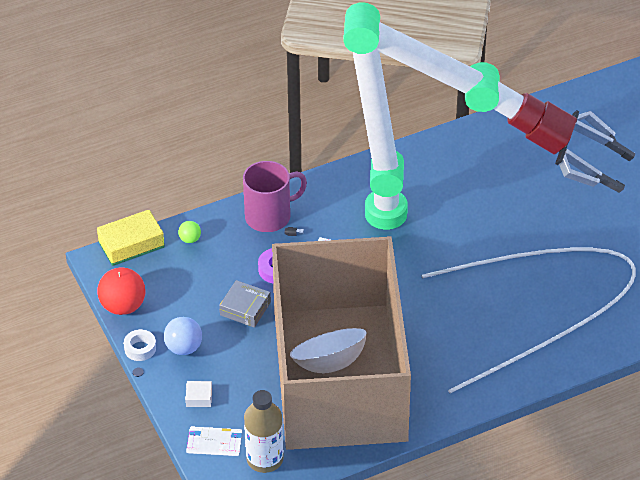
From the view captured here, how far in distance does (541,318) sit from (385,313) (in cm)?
26.8

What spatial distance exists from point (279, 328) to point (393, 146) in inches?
17.56

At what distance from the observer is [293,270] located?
341.9 cm

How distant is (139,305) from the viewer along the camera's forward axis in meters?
3.476

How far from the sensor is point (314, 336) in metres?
3.456

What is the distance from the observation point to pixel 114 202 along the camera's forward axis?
472.9 centimetres

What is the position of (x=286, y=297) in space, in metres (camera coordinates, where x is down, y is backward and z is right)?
(0.098, -3.467, -0.057)

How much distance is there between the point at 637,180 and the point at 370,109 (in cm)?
57.7

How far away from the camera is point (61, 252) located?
4.622 m

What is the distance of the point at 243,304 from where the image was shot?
3.473m

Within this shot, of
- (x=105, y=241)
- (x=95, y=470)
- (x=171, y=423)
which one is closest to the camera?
(x=171, y=423)

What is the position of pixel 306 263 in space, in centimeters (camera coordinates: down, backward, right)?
(4.0, -340.8, -2.3)

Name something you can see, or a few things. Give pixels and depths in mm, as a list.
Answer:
- box (245, 303): 3475 mm
- ball (183, 335): 3388 mm

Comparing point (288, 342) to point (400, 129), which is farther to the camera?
point (400, 129)

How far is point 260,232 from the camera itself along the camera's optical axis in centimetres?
362.7

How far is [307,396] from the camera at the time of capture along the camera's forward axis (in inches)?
125.96

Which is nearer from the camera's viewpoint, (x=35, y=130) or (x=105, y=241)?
(x=105, y=241)

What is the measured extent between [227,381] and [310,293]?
0.213 meters
